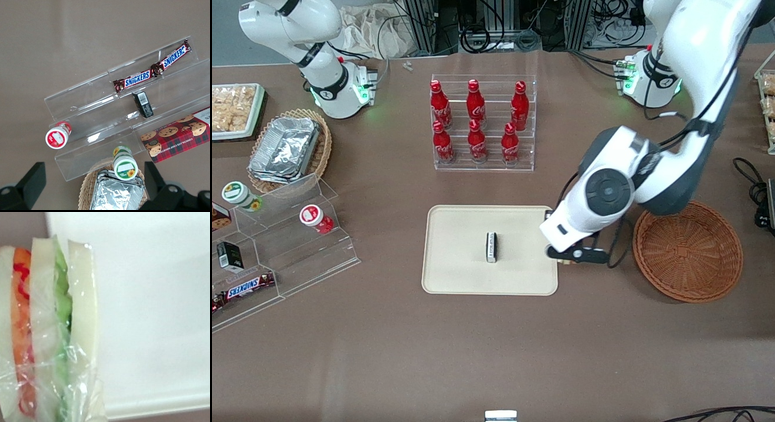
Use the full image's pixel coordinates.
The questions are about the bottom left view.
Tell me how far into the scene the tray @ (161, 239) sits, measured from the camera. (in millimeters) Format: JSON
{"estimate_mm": 301}
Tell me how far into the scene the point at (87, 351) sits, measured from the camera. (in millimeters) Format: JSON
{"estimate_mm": 130}
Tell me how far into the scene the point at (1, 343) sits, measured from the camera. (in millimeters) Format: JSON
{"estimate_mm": 126}
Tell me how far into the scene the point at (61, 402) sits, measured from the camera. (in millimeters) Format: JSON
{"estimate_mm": 122}
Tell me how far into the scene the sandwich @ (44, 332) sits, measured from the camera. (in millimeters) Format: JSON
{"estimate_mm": 127}
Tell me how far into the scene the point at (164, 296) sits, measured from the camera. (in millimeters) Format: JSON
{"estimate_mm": 320}
